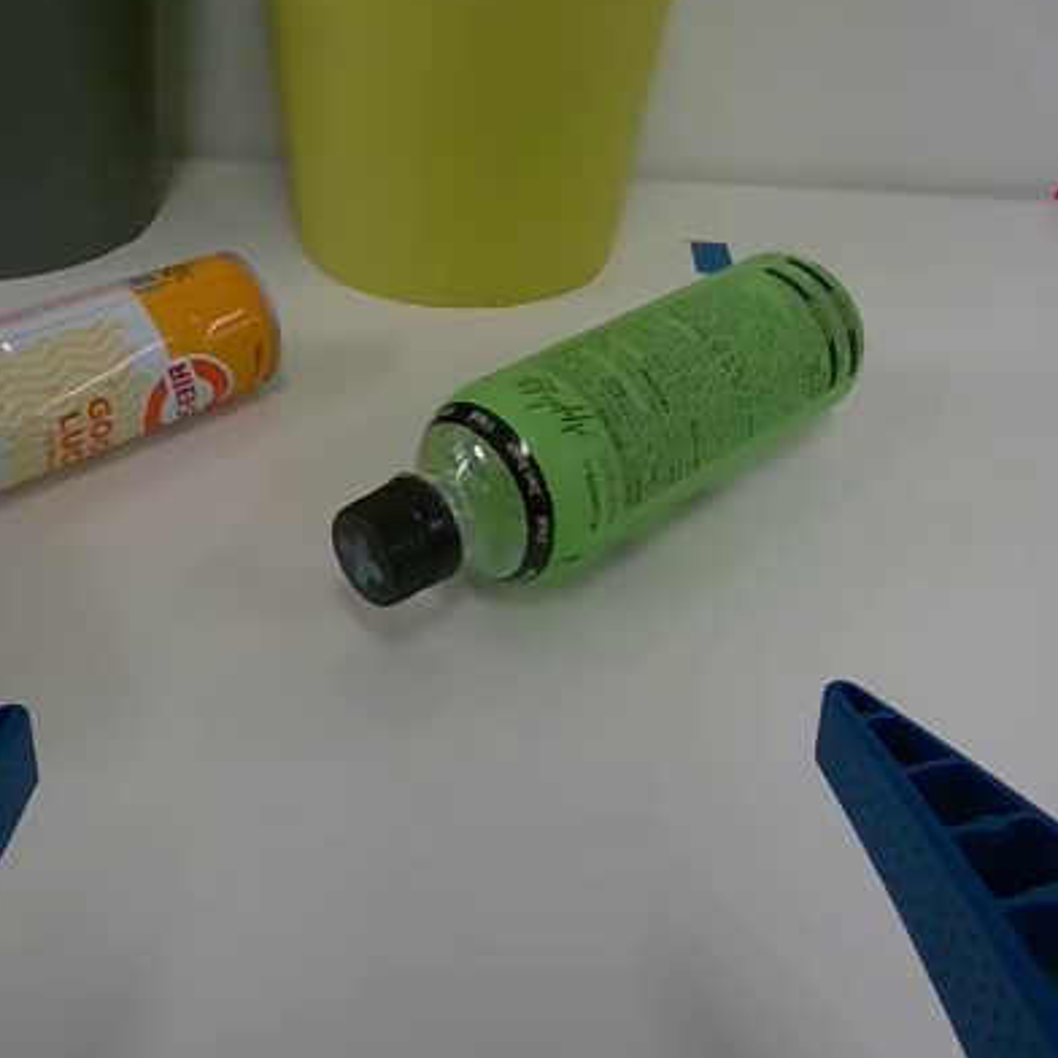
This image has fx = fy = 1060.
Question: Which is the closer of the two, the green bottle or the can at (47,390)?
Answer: The green bottle

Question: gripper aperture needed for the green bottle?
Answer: About 6.1 cm

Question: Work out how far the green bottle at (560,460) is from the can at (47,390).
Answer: About 16.7 cm

